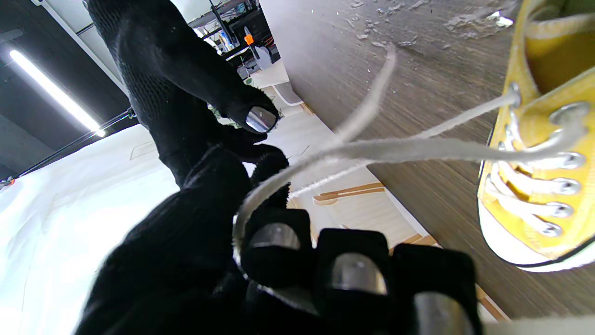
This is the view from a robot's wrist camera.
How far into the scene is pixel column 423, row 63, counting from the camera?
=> 0.256 metres, roughly.
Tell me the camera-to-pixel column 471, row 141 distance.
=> Somewhere near 0.241 metres.
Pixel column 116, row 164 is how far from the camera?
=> It's 0.750 metres away.
